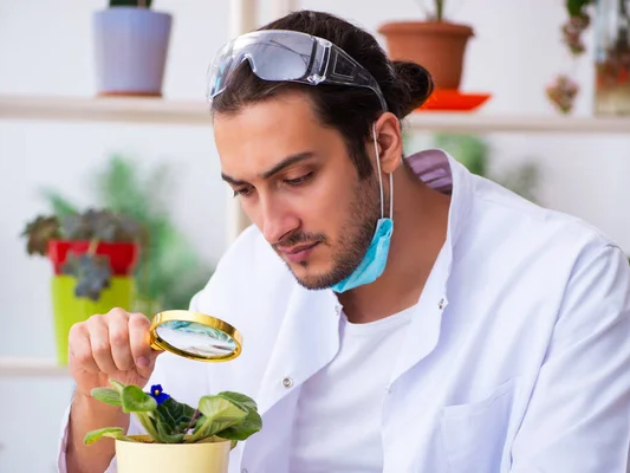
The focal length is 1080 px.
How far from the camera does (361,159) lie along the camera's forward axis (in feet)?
5.01

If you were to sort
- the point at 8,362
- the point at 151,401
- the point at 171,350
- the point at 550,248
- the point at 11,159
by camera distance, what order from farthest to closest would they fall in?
1. the point at 11,159
2. the point at 8,362
3. the point at 550,248
4. the point at 171,350
5. the point at 151,401

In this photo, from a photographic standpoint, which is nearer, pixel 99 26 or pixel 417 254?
pixel 417 254

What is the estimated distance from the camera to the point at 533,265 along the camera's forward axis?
1.50m

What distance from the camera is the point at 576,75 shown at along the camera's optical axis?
6.41m

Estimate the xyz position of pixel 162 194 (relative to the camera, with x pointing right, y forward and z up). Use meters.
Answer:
(-0.91, 6.44, 0.25)

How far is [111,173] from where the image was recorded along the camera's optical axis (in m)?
6.31

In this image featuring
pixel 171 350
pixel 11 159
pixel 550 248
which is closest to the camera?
pixel 171 350

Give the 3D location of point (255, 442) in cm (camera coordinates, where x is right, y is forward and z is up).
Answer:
(-9, 156, -30)

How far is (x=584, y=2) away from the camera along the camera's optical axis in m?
2.66

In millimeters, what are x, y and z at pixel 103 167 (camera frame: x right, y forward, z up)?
(-1243, 6349, 406)

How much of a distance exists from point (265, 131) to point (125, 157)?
5013mm

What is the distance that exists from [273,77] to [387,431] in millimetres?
504

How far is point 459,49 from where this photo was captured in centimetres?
245

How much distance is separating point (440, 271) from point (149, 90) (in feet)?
3.48

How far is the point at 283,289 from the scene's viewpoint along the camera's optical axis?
1.71m

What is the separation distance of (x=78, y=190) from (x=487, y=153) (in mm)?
2394

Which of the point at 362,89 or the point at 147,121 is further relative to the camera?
the point at 147,121

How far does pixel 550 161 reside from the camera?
6.48 m

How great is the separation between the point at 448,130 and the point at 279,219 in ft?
3.46

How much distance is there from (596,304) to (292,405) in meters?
0.46

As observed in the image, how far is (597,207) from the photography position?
21.1 ft

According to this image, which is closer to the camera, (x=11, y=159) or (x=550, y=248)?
(x=550, y=248)
